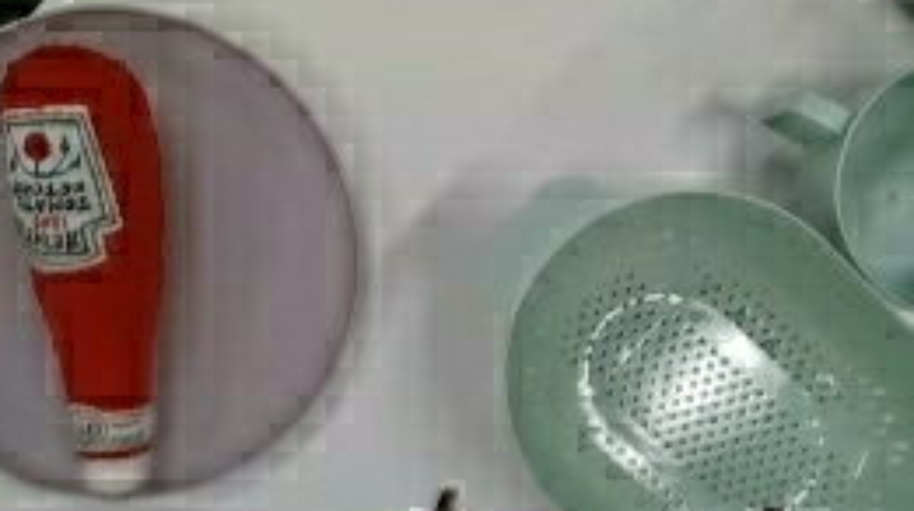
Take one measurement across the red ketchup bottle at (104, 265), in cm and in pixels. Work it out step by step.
True span ~ 5.9 cm
Edge pixels: (31, 278), (159, 257)
Span in the image = sqrt((159 - 31)**2 + (278 - 257)**2) = 130 px
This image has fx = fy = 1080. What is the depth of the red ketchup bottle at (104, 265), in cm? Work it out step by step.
Distance = focal length * true span / span in the image = 1080 * 5.9 / 130 = 49.0 cm
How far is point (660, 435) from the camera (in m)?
0.558
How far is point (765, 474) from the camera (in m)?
0.557
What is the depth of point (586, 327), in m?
0.548
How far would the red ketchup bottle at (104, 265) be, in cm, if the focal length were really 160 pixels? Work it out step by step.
Distance = focal length * true span / span in the image = 160 * 5.9 / 130 = 7.3 cm
